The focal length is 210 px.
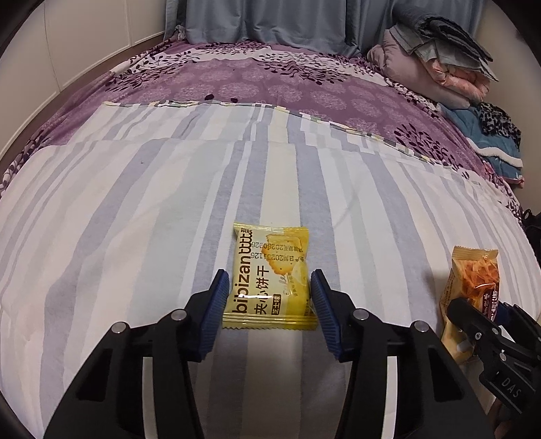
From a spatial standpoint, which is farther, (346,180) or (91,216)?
(346,180)

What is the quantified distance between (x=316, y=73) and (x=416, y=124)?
0.372m

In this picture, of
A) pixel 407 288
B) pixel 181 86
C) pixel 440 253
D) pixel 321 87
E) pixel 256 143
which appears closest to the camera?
pixel 407 288

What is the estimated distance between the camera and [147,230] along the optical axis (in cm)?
14.2

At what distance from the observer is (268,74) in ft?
1.695

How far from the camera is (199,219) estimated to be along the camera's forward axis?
155 millimetres

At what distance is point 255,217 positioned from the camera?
162 millimetres

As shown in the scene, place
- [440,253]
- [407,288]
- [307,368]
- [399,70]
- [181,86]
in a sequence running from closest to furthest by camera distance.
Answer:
1. [307,368]
2. [407,288]
3. [440,253]
4. [181,86]
5. [399,70]

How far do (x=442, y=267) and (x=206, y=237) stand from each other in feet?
0.681

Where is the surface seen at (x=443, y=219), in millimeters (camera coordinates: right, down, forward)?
(203, -1, 186)

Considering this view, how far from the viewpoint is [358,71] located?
2.332 ft

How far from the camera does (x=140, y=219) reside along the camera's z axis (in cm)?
14.7

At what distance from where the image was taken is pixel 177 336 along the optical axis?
63 millimetres

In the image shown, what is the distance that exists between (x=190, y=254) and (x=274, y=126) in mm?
283

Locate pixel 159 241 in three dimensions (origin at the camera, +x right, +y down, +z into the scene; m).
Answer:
(-0.081, 0.016, 0.138)

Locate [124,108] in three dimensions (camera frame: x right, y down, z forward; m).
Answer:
(-0.346, -0.267, 0.361)

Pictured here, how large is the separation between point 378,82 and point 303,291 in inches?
36.90

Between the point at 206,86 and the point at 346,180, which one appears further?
the point at 206,86

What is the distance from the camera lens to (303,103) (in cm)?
42.6

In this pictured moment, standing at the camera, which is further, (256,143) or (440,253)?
(256,143)

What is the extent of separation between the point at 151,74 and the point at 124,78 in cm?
12.7

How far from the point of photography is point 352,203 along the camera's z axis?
18.2 centimetres

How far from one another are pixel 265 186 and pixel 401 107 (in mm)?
705
